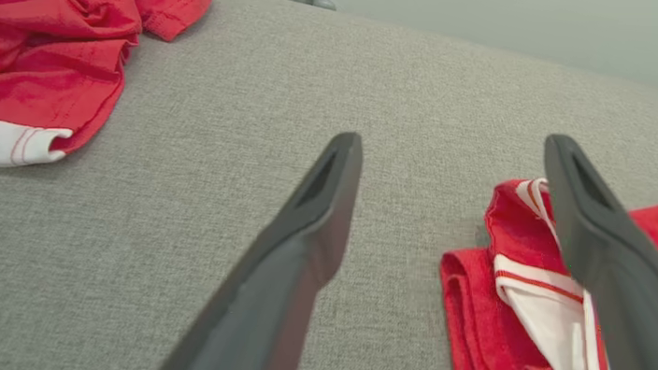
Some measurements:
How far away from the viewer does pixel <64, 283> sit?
203 mm.
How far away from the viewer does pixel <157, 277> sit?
206 mm.
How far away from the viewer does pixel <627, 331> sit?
60 mm.
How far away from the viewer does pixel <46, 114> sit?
257 mm.
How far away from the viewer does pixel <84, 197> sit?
228 mm.
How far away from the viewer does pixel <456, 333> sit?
195 mm.
